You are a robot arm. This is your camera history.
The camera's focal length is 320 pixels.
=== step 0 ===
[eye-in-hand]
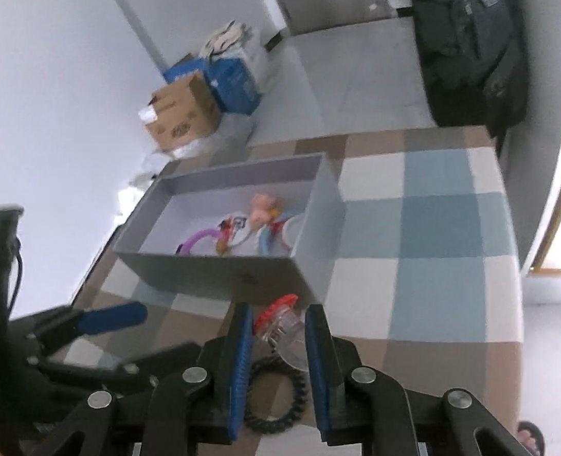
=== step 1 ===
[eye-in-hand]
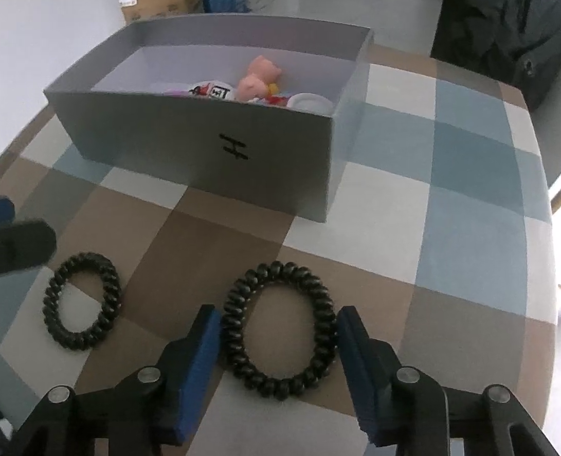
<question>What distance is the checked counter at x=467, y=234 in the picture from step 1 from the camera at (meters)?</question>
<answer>Depth: 0.144 m.</answer>
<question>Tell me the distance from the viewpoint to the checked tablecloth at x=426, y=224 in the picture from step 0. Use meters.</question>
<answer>Close to 0.228 m.</answer>
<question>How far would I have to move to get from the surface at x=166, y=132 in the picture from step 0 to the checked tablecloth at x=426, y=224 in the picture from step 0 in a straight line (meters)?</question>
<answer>They're about 1.177 m apart.</answer>
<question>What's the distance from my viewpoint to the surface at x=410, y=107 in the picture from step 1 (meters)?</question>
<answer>About 0.201 m.</answer>
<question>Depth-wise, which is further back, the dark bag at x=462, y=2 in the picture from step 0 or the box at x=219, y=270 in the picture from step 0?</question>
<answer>I think the dark bag.</answer>
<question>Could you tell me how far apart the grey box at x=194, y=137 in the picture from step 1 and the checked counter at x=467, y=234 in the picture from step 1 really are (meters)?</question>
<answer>0.142 m or so.</answer>
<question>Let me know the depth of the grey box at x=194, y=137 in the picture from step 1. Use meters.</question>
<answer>Approximately 0.135 m.</answer>
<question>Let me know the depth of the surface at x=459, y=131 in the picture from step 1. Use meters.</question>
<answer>Depth: 0.186 m.</answer>
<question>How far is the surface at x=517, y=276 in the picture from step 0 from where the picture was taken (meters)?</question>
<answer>The camera is 0.169 m from the surface at x=517, y=276 in the picture from step 0.</answer>
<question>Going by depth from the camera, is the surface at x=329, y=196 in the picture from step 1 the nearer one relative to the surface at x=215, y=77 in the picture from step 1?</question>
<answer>Yes</answer>
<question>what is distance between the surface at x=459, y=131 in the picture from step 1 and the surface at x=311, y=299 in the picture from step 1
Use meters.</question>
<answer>0.156 m</answer>
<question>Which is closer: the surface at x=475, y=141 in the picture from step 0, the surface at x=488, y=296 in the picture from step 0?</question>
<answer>The surface at x=488, y=296 in the picture from step 0, I think.</answer>
